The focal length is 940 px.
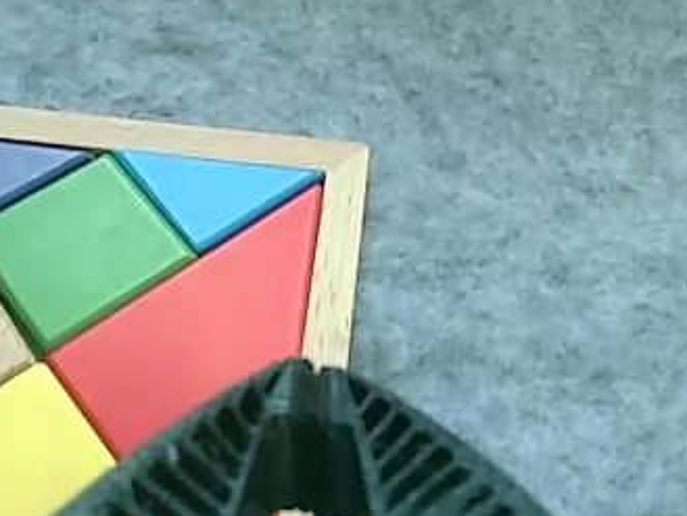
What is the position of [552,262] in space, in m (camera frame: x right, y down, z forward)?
(0.047, 0.001, 0.211)

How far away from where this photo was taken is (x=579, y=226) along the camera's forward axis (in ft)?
0.709

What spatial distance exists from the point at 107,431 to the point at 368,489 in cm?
9.2

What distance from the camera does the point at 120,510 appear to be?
9.5 cm

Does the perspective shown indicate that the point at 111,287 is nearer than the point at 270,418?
No

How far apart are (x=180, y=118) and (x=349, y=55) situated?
0.154ft

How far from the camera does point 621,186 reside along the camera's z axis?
0.223 meters

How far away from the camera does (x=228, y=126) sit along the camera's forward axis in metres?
0.228

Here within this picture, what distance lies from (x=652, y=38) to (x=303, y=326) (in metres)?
0.131

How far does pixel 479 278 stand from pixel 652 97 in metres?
0.074

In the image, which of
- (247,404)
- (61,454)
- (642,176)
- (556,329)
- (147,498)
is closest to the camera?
(147,498)

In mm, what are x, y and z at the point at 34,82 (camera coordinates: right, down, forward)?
(-76, -43, 233)

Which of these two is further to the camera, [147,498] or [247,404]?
[247,404]

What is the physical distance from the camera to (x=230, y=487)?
0.331 ft

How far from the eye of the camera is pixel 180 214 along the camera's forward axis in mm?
202

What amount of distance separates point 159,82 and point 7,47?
4.0 centimetres

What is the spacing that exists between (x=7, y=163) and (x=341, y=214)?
7.4 cm

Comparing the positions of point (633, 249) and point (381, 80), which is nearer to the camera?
point (633, 249)

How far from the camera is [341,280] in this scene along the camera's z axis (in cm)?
19.8

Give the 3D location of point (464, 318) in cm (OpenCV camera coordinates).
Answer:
(2.6, 1.3, 20.2)

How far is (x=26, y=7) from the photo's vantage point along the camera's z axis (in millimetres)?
246

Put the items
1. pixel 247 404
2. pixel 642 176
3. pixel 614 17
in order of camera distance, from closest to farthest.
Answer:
1. pixel 247 404
2. pixel 642 176
3. pixel 614 17

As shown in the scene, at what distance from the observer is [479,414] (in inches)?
7.52
